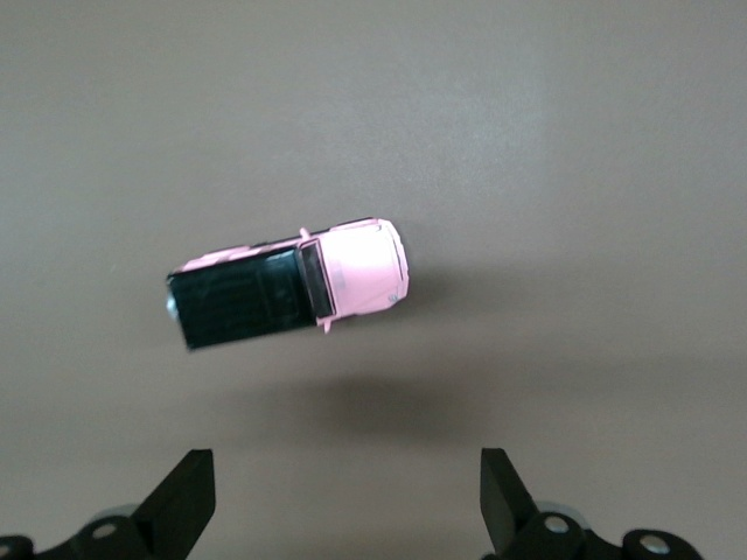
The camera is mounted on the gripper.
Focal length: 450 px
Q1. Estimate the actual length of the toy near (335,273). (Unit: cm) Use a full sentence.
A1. The object referred to as the toy near (335,273) is roughly 12.8 centimetres long.

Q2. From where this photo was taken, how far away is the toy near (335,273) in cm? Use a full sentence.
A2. The estimated depth of the toy near (335,273) from the camera is 24.0 centimetres.

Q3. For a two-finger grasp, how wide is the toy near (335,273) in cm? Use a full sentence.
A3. To grasp the toy near (335,273), the gripper must open about 4.5 centimetres.

